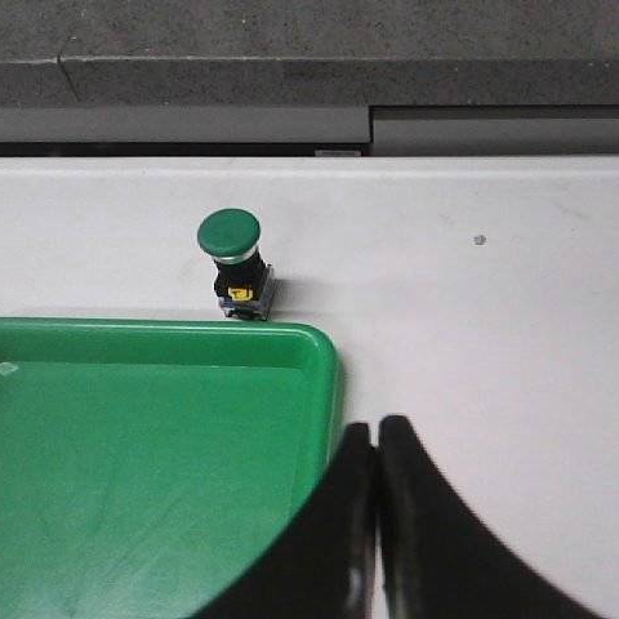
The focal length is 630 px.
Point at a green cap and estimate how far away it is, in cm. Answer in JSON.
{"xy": [230, 231], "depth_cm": 38.5}
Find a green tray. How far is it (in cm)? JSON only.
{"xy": [141, 454], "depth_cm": 38.2}
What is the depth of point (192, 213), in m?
0.503
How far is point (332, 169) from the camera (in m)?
0.529
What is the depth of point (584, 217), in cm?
48.8
